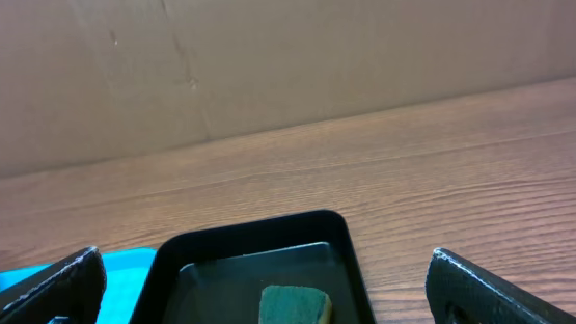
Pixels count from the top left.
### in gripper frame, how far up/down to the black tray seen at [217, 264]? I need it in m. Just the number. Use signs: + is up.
-0.190

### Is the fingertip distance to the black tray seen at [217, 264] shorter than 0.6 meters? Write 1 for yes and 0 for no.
1

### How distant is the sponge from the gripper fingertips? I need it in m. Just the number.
0.187

